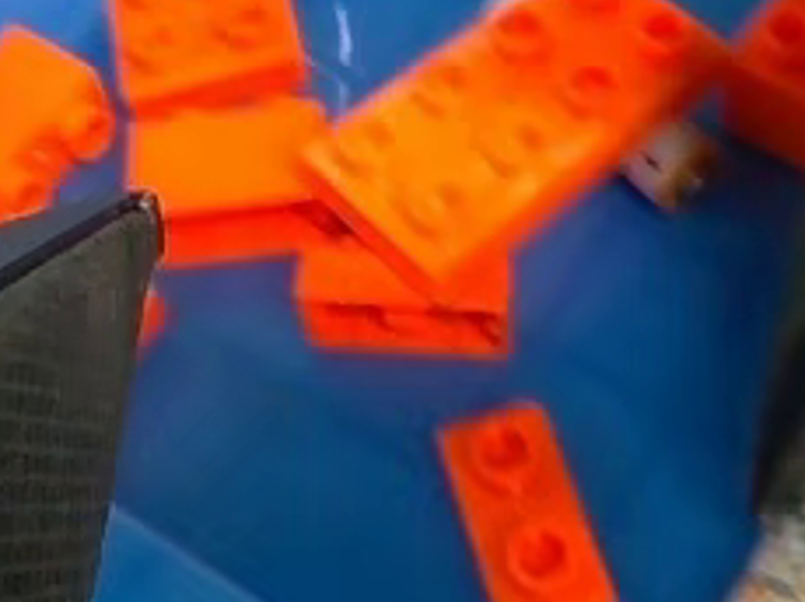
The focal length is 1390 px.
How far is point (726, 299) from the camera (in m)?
0.206
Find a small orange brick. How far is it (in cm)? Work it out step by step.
Pixel: (544, 568)
Opposite edges: (474, 546), (583, 510)
Span in the image = sqrt((583 - 474)^2 + (546 - 510)^2) = 115 px
True span: about 1.5 cm
Distance = focal length * true span / span in the image = 1390 * 1.5 / 115 = 18.1 cm
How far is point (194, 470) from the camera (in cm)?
19.4
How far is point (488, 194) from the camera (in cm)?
19.4
